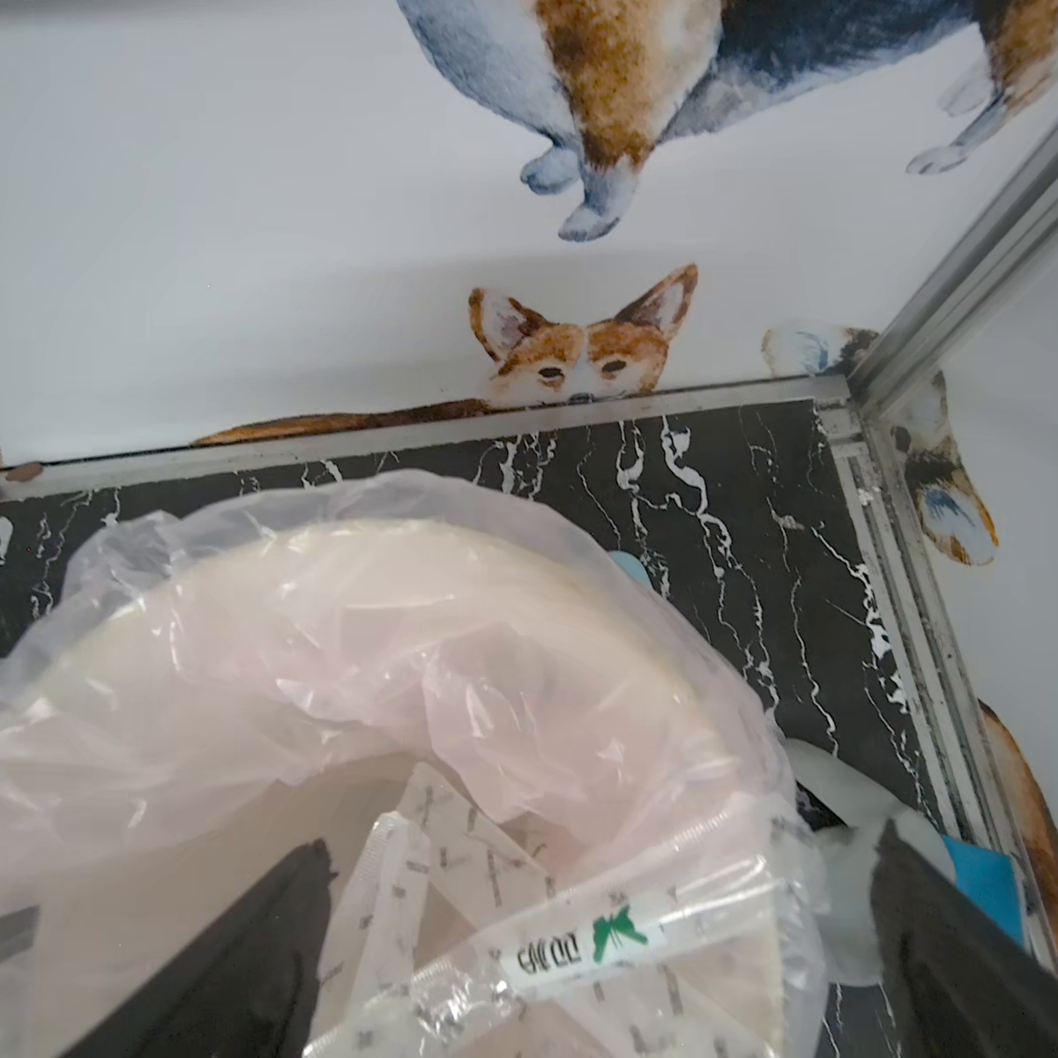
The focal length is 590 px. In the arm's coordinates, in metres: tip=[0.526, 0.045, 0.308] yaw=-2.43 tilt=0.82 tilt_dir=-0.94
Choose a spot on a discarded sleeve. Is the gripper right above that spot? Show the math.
Discarded sleeve: pixel (581, 954)
Spot straight below the gripper: (585, 835)
Gap right in the picture ≈ -0.001 m
Gap up in the picture ≈ -0.024 m
Picture right, in the arm's axes = (cos(yaw), sin(yaw)) = (cos(-2.43), sin(-2.43)) = (-0.757, -0.653)
Picture up, in the arm's axes = (-sin(yaw), cos(yaw)) = (0.653, -0.757)
Move = gap right × picture right + gap up × picture up = -0.001 × (-0.757, -0.653) + (-0.024) × (0.653, -0.757) = (-0.015, 0.019) m
Goal = tip + move = (0.526, 0.045) + (-0.015, 0.019) = (0.511, 0.064) m
Distance to move = √((-0.015)² + 0.019²) = 0.024 m
Lined up (within 0.02 m)? 0.024 ≥ 0.02, so no
